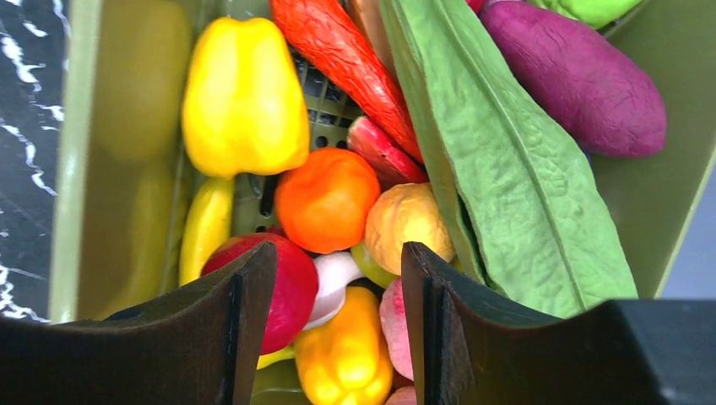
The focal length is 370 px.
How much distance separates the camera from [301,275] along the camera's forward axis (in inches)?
8.68

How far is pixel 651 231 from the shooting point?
200 mm

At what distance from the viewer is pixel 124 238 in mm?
160

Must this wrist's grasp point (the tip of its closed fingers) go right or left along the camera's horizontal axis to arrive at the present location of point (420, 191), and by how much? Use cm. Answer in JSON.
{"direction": "right", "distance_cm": 4.3}

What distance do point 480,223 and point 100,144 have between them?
15.0 centimetres

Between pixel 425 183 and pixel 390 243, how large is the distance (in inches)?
1.74

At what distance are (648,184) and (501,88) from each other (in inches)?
4.40

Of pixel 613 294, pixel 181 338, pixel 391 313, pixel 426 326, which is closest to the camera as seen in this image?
pixel 181 338

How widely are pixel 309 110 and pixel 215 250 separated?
0.407 feet

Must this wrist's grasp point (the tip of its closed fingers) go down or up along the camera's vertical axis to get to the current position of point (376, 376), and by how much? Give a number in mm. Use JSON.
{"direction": "down", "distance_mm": 91}

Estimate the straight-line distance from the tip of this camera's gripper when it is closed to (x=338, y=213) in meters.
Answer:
0.072

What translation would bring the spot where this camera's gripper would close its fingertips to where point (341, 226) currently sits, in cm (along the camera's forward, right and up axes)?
(7.5, -0.2, 0.5)

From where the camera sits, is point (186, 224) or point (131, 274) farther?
point (186, 224)

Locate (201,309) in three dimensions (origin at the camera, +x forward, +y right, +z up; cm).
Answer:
(7.8, -3.4, -2.2)

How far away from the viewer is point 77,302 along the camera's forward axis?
125 millimetres

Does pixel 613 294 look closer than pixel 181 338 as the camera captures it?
No

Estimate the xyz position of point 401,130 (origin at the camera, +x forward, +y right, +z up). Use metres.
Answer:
(0.221, 0.026, 0.046)

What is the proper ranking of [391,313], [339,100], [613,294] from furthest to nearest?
[339,100], [391,313], [613,294]

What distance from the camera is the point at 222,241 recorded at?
24.3cm

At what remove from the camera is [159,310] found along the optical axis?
7.6 cm

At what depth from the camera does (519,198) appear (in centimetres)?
16.0

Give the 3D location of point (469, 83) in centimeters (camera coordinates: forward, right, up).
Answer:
(16.9, 5.1, 5.7)

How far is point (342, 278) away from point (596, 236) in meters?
0.162

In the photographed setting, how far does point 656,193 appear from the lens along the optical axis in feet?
0.653

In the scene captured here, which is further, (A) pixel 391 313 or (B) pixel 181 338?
(A) pixel 391 313

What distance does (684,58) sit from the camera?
7.58 inches

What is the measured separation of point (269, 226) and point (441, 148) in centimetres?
15.3
